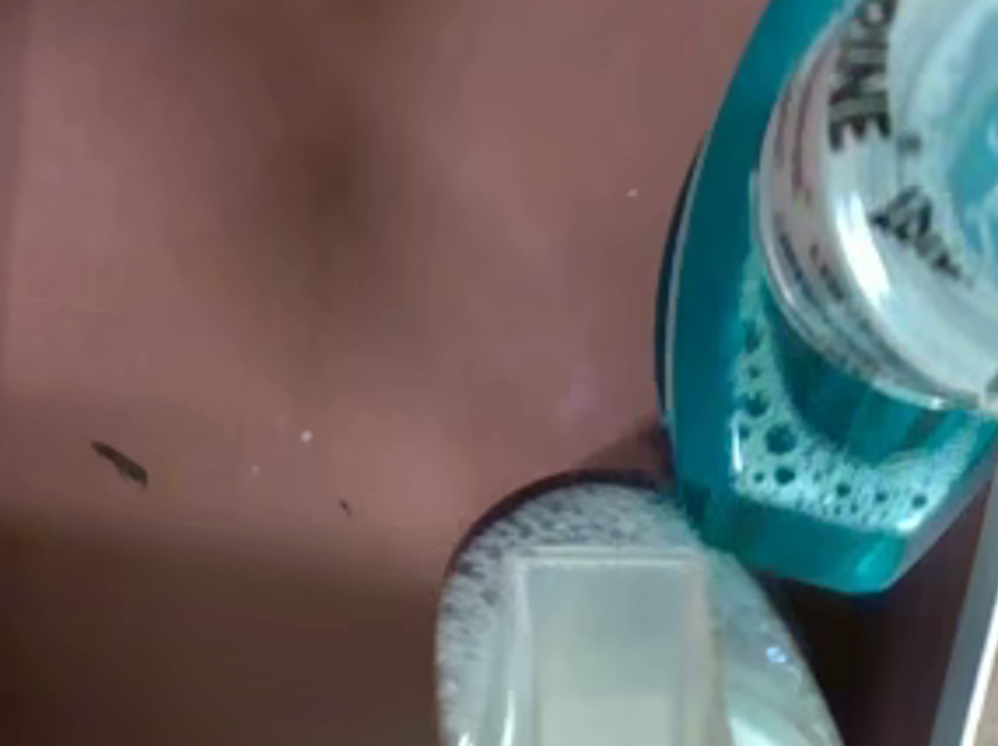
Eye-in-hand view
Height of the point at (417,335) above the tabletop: 0 cm
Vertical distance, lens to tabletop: 24 cm
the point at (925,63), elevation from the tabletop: 18 cm
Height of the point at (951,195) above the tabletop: 18 cm
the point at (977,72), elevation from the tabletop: 18 cm
